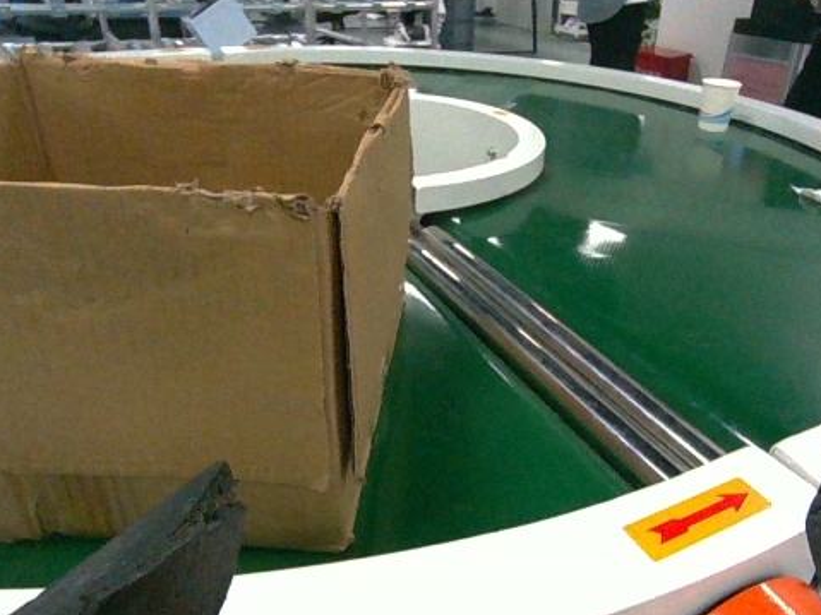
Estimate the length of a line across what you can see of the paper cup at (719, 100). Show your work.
Real span ≈ 8.6 cm
Edge pixels: (717, 130), (722, 79)
Span in pixels = √((722 - 717)² + (130 - 79)²) = 51 px
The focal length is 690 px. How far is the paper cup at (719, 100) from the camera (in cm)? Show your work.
Distance from the camera = focal length · real span / span in pixels = 690 · 8.6 / 51 = 116.4 cm
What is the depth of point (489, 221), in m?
0.837
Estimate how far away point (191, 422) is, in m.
0.312
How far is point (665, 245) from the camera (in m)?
0.795
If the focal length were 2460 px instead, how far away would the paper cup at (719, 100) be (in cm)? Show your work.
Distance from the camera = focal length · real span / span in pixels = 2460 · 8.6 / 51 = 414.8 cm
